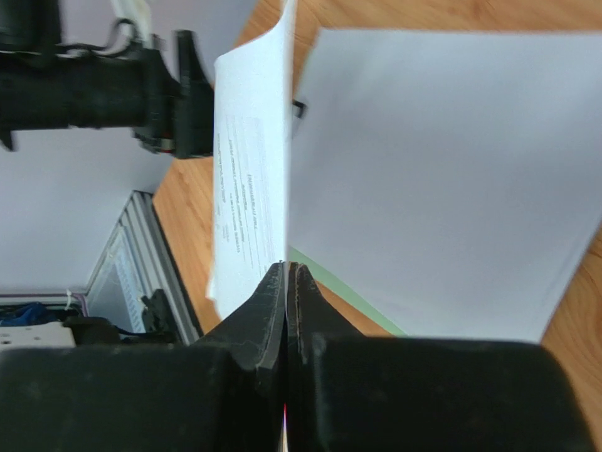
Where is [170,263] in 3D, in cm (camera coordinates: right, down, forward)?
(-20.0, 5.8, 61.4)

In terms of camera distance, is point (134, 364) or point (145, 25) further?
point (145, 25)

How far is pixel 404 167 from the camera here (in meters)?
0.349

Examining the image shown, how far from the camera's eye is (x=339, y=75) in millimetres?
411

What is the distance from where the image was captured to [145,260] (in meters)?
0.667

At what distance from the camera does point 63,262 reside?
2.503ft

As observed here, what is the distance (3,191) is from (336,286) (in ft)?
1.826

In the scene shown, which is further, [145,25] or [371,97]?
[371,97]

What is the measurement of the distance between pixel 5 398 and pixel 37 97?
33.1 centimetres

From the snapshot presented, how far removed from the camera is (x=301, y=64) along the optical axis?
0.453 metres

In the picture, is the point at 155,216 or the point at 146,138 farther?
the point at 155,216

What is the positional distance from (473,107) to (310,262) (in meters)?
0.203

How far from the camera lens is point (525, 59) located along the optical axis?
289 mm

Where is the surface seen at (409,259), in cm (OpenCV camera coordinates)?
(8.9, 2.8, 33.6)

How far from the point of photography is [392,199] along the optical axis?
1.160 ft

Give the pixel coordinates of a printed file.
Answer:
(254,179)

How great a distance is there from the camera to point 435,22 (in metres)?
0.342

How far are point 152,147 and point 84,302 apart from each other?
0.617 m
